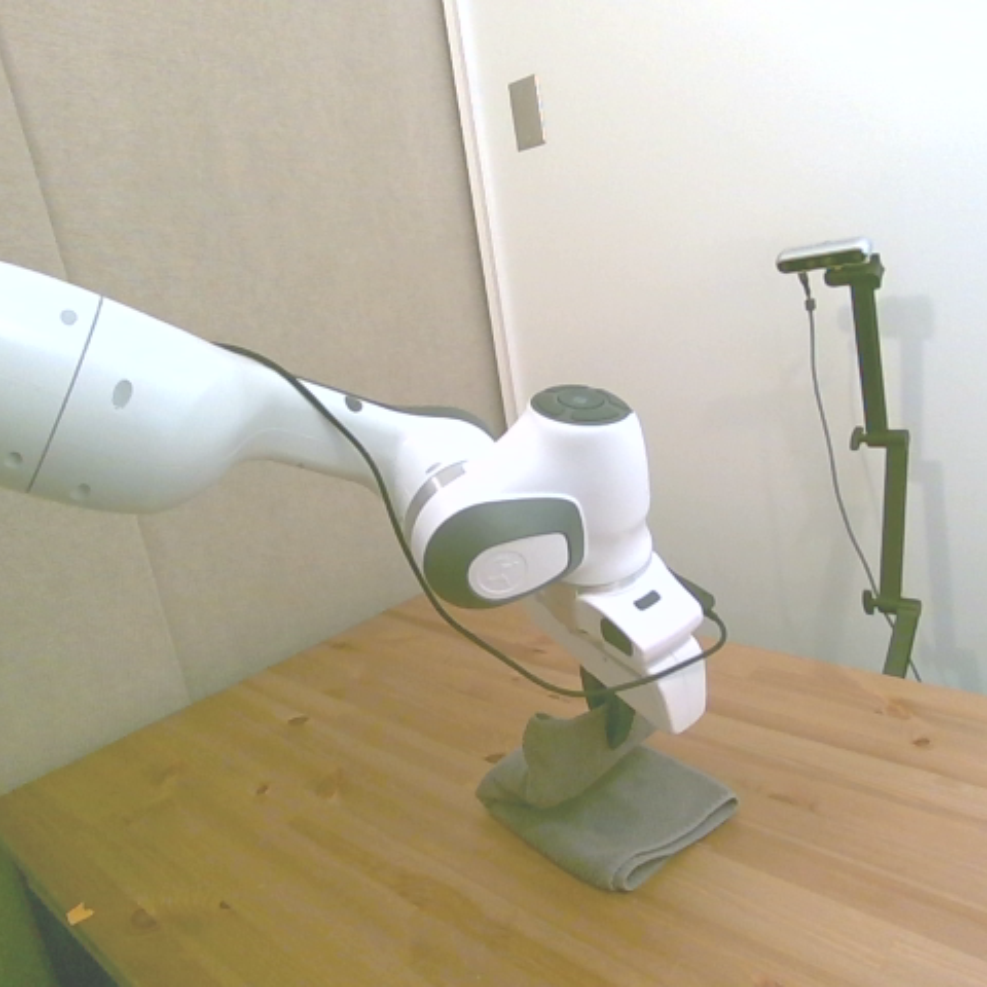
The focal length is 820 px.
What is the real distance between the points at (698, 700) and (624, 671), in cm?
6.2
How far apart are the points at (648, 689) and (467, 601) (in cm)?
16.7
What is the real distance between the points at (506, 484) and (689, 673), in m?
0.200
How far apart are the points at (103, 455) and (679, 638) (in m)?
0.379
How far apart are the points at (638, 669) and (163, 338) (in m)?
0.394
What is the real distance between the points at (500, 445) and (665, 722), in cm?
24.8
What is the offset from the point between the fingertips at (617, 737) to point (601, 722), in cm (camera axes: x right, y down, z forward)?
-1.6, -1.7, -1.3
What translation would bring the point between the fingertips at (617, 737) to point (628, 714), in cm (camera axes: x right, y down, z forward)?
0.7, -2.9, -3.1
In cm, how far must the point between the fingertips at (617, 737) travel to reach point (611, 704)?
6.3
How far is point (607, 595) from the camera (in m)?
0.595
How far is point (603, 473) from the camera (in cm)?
54.3
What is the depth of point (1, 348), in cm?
36.6
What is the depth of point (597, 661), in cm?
66.7
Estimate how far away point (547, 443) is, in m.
0.532
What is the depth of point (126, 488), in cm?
41.2
